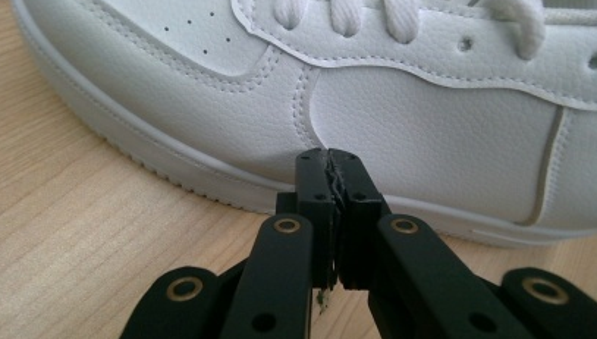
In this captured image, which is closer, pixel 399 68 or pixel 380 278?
pixel 380 278

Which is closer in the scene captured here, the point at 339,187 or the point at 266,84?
the point at 339,187

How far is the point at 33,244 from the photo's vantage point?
107 mm

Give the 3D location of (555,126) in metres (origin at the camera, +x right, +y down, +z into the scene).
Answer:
(0.086, -0.014, 0.107)

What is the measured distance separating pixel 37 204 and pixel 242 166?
0.244 feet

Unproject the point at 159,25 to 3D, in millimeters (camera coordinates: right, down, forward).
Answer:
(-46, -48, 104)

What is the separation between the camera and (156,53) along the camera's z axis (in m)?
0.105

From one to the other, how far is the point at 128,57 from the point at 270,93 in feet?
0.160

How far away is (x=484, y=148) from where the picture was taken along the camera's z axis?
120mm

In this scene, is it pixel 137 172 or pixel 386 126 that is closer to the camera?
pixel 386 126

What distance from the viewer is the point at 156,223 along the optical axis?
12.2cm

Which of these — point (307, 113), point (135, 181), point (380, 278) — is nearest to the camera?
point (380, 278)

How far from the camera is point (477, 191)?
0.429 feet

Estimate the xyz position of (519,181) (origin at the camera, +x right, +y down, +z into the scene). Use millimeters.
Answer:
(87, 5, 126)

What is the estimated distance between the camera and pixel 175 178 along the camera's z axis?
0.127 meters

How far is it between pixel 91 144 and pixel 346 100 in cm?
10.1

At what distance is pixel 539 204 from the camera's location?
0.426 feet

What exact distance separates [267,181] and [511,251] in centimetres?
15.1

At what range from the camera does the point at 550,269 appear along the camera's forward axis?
185 millimetres

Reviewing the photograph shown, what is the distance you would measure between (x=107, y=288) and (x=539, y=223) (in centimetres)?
17.3

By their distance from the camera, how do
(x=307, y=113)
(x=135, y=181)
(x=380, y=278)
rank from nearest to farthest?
1. (x=380, y=278)
2. (x=307, y=113)
3. (x=135, y=181)

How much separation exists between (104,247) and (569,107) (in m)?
0.158

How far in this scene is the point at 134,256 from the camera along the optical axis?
0.116 meters
